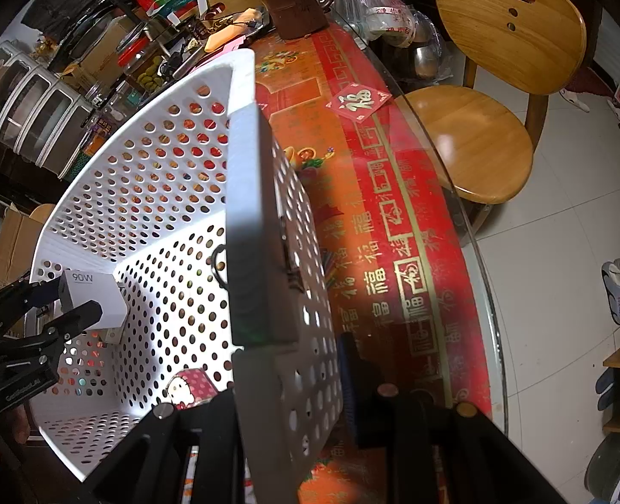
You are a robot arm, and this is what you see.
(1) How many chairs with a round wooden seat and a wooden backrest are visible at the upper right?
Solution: There is one such chair.
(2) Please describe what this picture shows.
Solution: The picture shows a white perforated plastic basket on a table with a red and orange covering, with black gripper parts at the left and bottom edges, a wooden chair on a tiled floor, and assorted household items in the background.
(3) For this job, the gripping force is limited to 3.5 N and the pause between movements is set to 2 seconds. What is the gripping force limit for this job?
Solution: 3.5 N
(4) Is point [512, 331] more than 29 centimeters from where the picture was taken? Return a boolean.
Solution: true
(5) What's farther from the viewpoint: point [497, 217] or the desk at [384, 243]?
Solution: point [497, 217]
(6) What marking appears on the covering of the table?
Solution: The covering bears gold-coloured Chinese characters.
